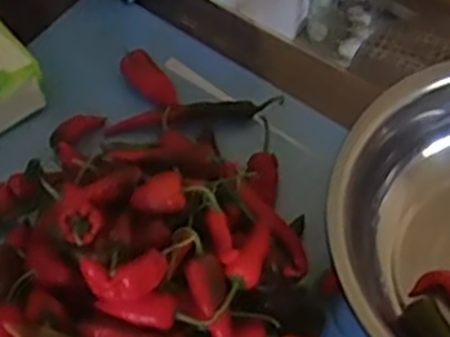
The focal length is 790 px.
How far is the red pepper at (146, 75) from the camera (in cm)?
82.9
